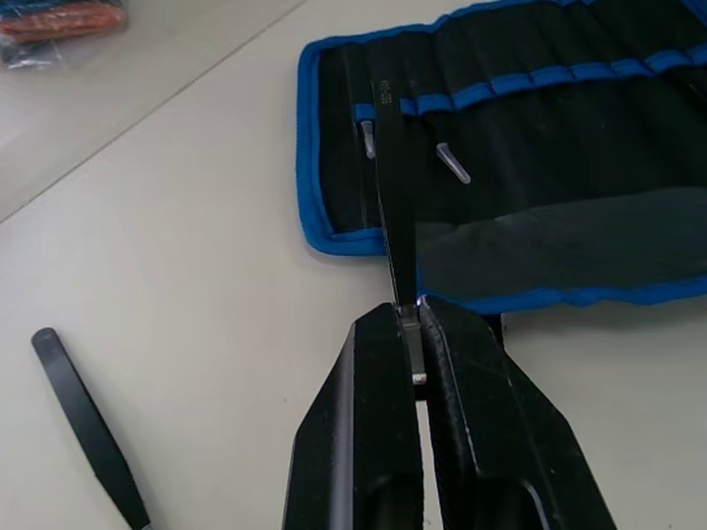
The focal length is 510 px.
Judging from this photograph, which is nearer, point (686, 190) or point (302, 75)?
point (686, 190)

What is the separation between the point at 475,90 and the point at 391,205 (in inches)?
6.01

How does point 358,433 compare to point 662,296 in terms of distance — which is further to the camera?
point 662,296

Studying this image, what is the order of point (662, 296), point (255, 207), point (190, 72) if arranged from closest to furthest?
point (662, 296), point (255, 207), point (190, 72)

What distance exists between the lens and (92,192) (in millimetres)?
246

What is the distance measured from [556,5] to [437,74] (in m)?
0.09

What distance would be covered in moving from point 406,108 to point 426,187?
0.06 m

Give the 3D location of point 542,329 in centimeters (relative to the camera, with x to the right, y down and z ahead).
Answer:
(6.4, 2.2, 17.2)

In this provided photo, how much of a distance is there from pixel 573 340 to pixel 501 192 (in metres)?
0.07

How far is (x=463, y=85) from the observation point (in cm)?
24.7

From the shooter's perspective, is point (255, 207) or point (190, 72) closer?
point (255, 207)

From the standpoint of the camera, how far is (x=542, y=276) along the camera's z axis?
0.568ft

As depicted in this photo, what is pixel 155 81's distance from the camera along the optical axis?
0.30 meters

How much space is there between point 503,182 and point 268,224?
0.10 metres

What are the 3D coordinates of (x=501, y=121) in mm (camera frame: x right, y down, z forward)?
(67, -65, 229)

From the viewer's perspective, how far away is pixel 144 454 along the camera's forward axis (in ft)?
0.53

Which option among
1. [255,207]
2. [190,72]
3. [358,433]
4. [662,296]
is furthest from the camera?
[190,72]

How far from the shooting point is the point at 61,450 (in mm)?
164

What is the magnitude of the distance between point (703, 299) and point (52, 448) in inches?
8.74

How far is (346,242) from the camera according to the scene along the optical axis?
198 millimetres

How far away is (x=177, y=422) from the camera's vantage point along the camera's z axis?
165mm

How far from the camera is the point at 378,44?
0.920ft

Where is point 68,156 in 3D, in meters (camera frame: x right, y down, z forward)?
(-0.148, -0.057, 0.267)
